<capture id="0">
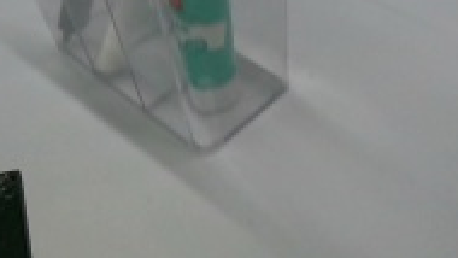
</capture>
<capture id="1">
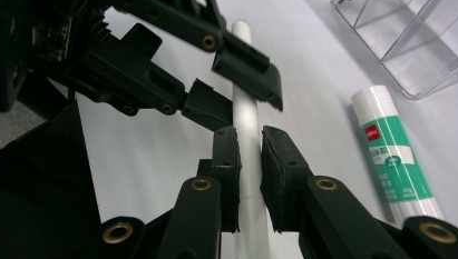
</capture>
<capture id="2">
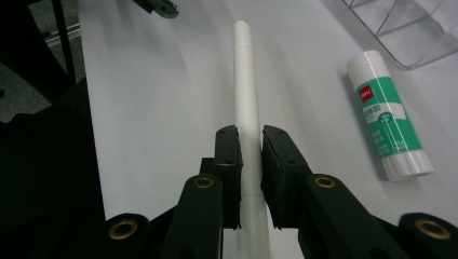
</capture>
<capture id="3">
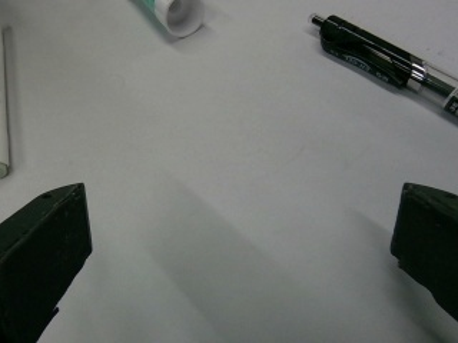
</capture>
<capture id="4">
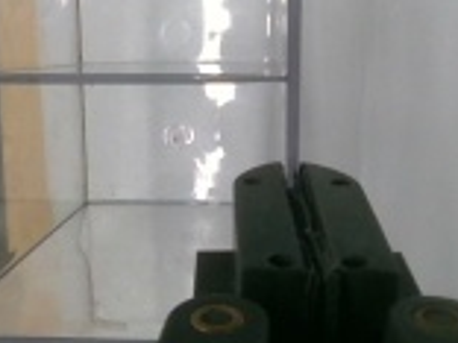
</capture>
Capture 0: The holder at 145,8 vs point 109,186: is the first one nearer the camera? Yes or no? Yes
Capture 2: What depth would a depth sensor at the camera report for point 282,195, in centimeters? The z-distance from the camera to point 282,195 is 7.1 cm.
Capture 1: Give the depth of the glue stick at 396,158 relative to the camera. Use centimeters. The distance from the camera to the glue stick at 396,158 is 16.0 cm.
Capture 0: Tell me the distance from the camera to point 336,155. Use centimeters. The distance from the camera to point 336,155 is 22.6 cm.
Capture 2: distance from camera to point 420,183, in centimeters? The camera sees point 420,183 at a depth of 16.3 cm.
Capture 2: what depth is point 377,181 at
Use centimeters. The scene depth at point 377,181 is 16.6 cm.
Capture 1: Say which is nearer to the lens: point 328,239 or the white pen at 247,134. Of point 328,239 and the white pen at 247,134, the one in front from the camera's view is point 328,239.
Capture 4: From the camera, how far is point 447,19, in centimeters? The depth of point 447,19 is 18.9 cm.
